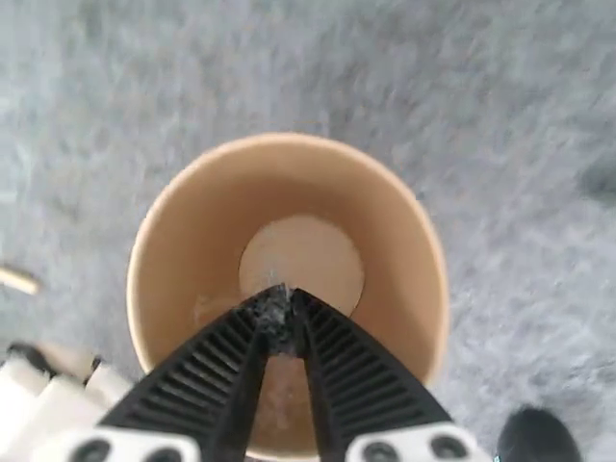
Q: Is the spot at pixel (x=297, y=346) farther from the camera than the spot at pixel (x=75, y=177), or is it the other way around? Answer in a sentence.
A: Comparing how far the spot at pixel (x=297, y=346) and the spot at pixel (x=75, y=177) are from the camera, the farther is the spot at pixel (x=75, y=177).
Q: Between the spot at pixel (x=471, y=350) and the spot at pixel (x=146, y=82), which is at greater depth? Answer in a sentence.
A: From the camera's viewpoint, the farther of the spot at pixel (x=471, y=350) and the spot at pixel (x=146, y=82) is the spot at pixel (x=471, y=350).
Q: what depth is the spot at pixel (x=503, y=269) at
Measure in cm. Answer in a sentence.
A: The camera depth at the spot at pixel (x=503, y=269) is 19.0 centimetres.
